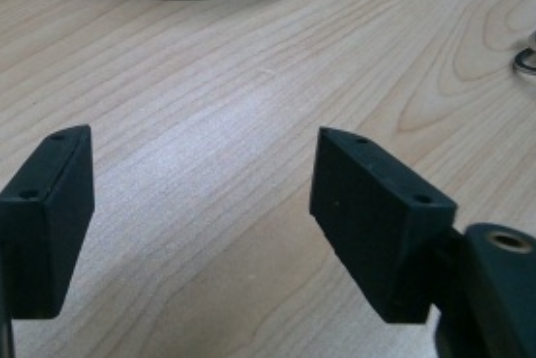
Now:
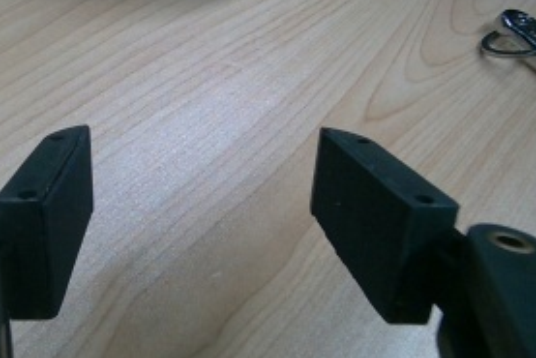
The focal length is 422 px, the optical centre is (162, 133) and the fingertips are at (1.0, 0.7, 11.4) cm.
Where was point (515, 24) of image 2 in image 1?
out of view
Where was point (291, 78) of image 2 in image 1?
[324, 87]
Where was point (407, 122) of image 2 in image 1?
[439, 135]
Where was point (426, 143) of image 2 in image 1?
[458, 156]
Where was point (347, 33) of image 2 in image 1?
[380, 45]
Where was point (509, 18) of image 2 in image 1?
out of view
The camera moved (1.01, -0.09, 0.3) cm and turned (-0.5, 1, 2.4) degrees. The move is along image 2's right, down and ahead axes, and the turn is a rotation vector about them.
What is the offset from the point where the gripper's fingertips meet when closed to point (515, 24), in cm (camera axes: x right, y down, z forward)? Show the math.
Match in image 1: out of view, so can't triangulate
Estimated depth ≈ 17.9 cm
Right of the camera ≈ 15.2 cm
Down from the camera ≈ -4.7 cm
From the fingertips = (right, down, depth) − fingertips = (15.2, -4.7, 17.9) − (1.0, 0.7, 11.4) = (14.2, -5.4, 6.5) cm
Between the fingers? no
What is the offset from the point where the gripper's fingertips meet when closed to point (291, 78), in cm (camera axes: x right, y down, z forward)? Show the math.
Match in image 1: (324, 87)
Lens distortion: small
Without the rotation = (324, 87) rotated by (0.5, -1, -2.4) degrees = (314, 77)
Parallax in x = 314 − 291 = 23 px
Pixels from centre = 314 − 162 = 152 px
Depth = (focal length × move right − pixels from centre × move ahead) / parallax = (422 × 1.01 − 152 × 0.3) / 23 = (426.22 − 45.6) / 23 = 380.62 / 23 = 16.5 cm
Right of the camera = (x − centre x) × depth / focal length = (291 − 162) × 16.5 / 422 = 5.0 cm
Down from the camera = (y − centre y) × depth / focal length = (78 − 133) × 16.5 / 422 = -2.2 cm
From the fingertips = (right, down, depth) − fingertips = (5.0, -2.2, 16.5) − (1.0, 0.7, 11.4) = (4.0, -2.9, 5.1) cm
Between the fingers? no
